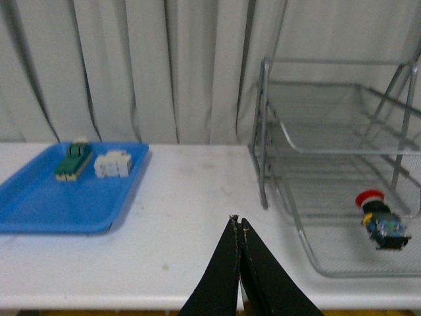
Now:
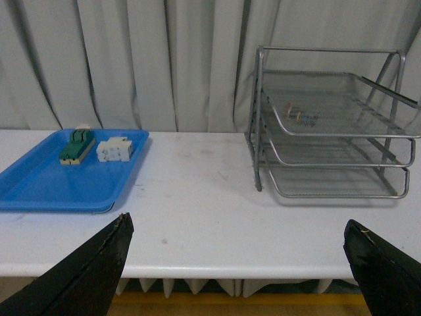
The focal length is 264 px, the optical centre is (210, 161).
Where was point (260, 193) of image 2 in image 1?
[266, 212]
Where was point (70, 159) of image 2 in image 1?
[67, 175]
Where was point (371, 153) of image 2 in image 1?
[381, 167]
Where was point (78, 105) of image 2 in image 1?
[76, 118]
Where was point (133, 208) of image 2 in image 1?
[132, 229]
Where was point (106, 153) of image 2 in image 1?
[104, 168]
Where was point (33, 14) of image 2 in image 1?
[30, 25]
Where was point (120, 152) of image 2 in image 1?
[119, 167]
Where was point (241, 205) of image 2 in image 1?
hidden
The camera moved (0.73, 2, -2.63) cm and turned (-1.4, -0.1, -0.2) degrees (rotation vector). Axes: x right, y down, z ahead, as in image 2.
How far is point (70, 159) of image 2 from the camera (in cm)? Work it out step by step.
In image 1: (67, 175)
Lens distortion: small
With the camera's turn undone = (67, 175) rotated by (1.4, 0.1, 0.2) degrees = (68, 168)
Shift in y = 168 - 159 = 9 px, too small to triangulate
Depth by eye ≈ 60.0 cm
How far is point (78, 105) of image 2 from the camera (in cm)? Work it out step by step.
In image 1: (76, 118)
Lens distortion: small
With the camera's turn undone = (76, 118) rotated by (1.4, 0.1, 0.2) degrees = (76, 111)
Shift in y = 111 - 105 = 6 px, too small to triangulate
Depth by eye ≈ 70.3 cm
